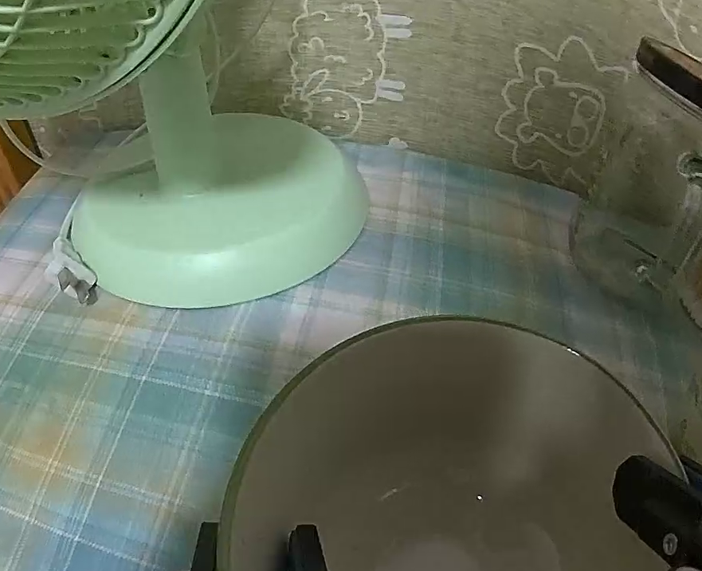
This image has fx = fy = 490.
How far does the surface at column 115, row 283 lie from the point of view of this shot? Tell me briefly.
Somewhere near 8.8in.
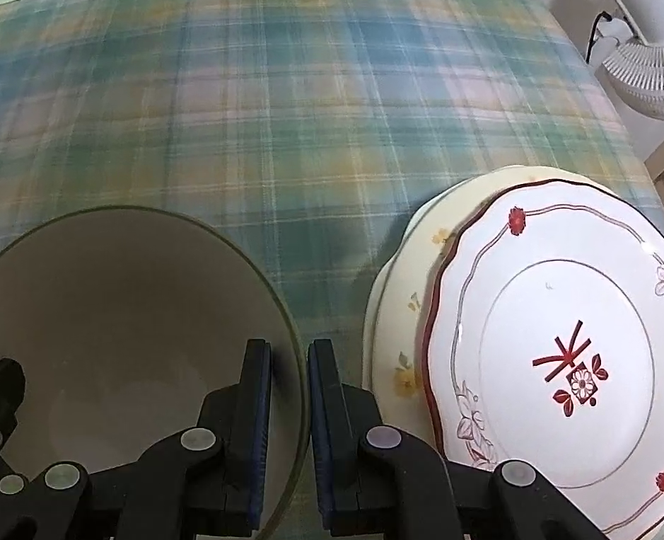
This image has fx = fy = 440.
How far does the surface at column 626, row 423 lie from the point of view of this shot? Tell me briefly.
Somewhere near 6.9in.
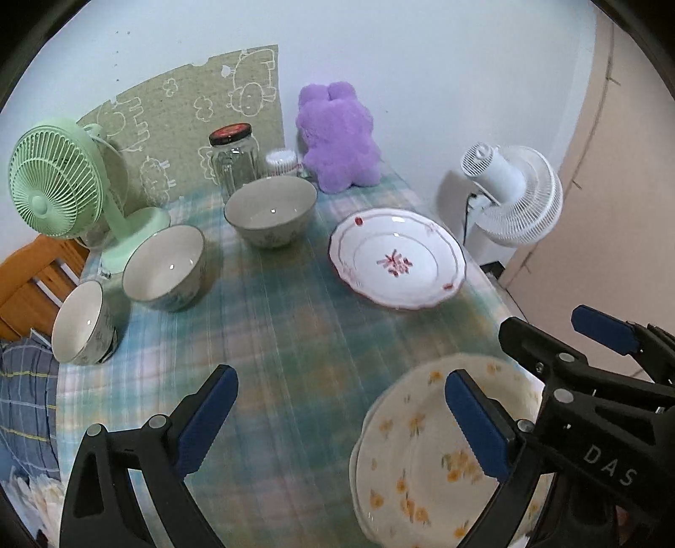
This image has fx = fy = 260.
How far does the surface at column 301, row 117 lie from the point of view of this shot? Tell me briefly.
Somewhere near 14.7in.
